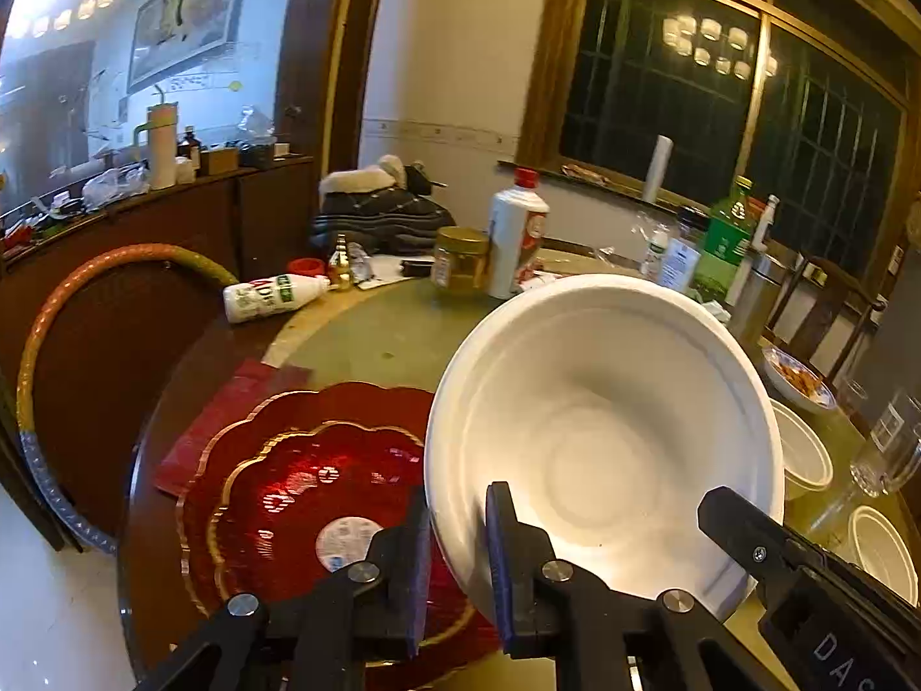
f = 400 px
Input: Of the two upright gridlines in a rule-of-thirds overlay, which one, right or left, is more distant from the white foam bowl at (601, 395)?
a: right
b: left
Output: b
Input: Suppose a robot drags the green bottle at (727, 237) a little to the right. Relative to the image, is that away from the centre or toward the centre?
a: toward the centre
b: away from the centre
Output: b
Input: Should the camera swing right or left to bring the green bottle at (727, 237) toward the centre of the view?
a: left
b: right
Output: b
